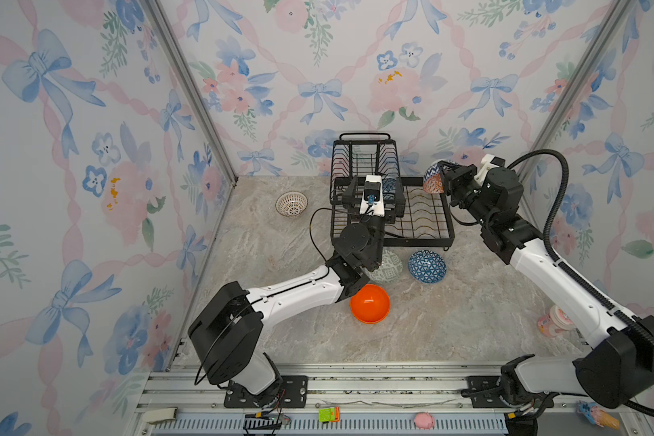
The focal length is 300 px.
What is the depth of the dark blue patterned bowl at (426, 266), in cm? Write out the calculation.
Opposite edges: (407, 266), (446, 266)
Physical span ≈ 11.9 cm
Span in the image = 446 − 407 = 39 px
Depth = focal length × physical span / span in the image = 300 × 11.9 / 39 = 91.5 cm
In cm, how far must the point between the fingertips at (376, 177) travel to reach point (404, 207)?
10.1
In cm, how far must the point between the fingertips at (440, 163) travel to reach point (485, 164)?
10.6
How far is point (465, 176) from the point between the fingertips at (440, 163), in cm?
10.7
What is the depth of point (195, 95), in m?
0.95
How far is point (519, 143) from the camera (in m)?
1.12
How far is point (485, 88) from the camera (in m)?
0.97
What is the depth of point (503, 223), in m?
0.60
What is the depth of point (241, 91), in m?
0.97
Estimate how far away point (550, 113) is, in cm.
102.4
